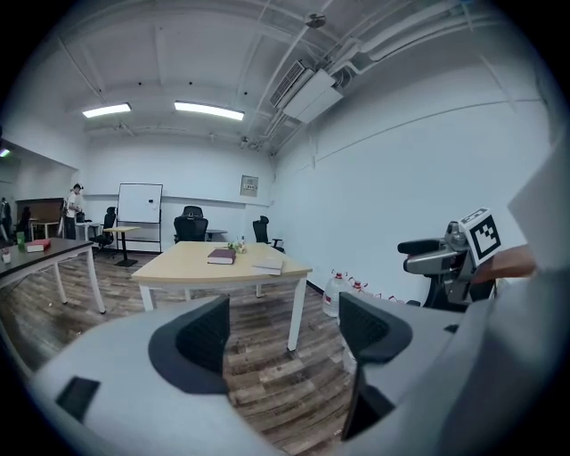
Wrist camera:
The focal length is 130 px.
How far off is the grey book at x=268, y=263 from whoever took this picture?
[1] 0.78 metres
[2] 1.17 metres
[1]
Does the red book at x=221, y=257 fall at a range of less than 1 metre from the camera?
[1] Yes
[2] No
[1]
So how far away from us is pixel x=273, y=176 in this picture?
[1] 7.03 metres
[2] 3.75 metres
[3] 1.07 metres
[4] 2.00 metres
[2]
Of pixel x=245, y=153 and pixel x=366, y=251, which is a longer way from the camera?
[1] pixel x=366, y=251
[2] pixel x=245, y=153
[2]
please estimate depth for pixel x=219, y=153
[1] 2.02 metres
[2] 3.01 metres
[2]
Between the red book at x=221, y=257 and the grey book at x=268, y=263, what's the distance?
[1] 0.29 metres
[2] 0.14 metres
[1]
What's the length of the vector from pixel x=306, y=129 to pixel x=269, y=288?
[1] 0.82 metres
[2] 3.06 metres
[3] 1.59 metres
[2]
